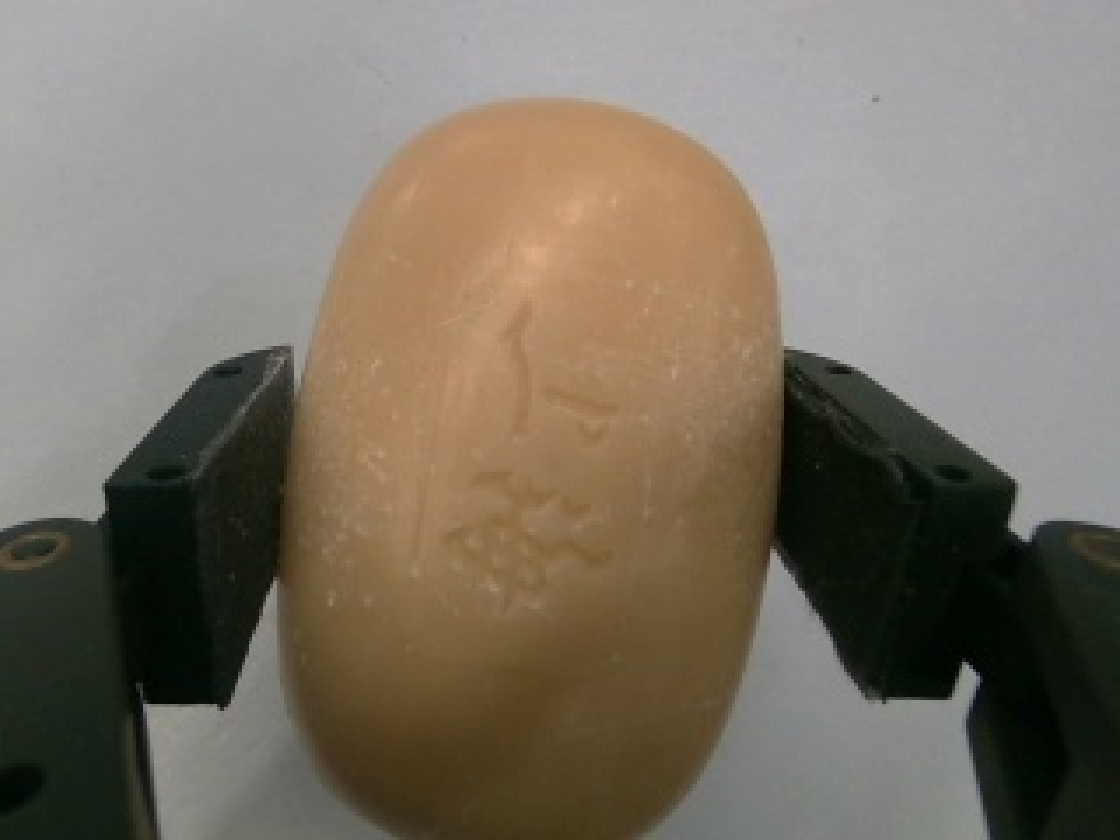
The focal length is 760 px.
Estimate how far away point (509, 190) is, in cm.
8.8
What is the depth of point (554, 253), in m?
0.08
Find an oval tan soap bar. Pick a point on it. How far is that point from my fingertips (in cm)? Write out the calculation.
Where the fingertips would meet: at (509, 387), depth: about 10.8 cm
Oval tan soap bar: at (533, 439), depth: about 8.0 cm
Ahead = object depth - fingertip depth = 8.0 - 10.8 = -2.8 cm
Right of the fingertips: about 0.1 cm
Down from the fingertips: about 0.7 cm
Distance = sqrt(ahead^2 + right^2 + down^2) = sqrt((-2.8)^2 + 0.1^2 + 0.7^2) = 2.9 cm
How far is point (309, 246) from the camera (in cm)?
15.5
